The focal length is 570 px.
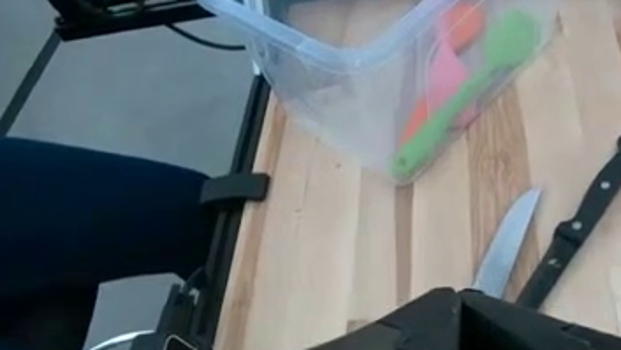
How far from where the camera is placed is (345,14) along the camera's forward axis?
55.3 centimetres

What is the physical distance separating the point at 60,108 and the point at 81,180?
1.688m

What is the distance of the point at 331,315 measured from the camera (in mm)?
400

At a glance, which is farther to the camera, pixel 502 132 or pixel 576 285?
pixel 502 132

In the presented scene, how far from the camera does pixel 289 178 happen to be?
1.626 ft

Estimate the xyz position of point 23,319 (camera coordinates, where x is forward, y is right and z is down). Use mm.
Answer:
(702, -325, 167)

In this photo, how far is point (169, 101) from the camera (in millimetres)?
2066

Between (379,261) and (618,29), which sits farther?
(618,29)

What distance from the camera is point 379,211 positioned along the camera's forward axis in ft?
1.452

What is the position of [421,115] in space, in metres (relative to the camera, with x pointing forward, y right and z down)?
(0.409, 0.081, -0.043)

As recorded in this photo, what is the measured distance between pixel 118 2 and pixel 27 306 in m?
0.372

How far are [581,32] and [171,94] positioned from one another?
1757 millimetres

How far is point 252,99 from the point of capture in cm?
57.8

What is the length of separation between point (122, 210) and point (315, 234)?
0.314 m

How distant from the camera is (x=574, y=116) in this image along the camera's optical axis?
0.439 meters

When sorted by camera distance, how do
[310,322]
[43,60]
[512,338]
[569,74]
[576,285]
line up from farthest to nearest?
[43,60]
[569,74]
[310,322]
[576,285]
[512,338]

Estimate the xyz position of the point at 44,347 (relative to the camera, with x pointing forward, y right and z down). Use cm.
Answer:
(68.3, -29.5, 19.6)

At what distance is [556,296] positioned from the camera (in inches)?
13.87

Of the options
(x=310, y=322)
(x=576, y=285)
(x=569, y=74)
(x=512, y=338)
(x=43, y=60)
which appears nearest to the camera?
(x=512, y=338)

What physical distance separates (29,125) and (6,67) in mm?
445

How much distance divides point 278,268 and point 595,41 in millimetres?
338

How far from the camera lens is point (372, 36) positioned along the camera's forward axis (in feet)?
1.893

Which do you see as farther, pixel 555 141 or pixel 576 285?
pixel 555 141
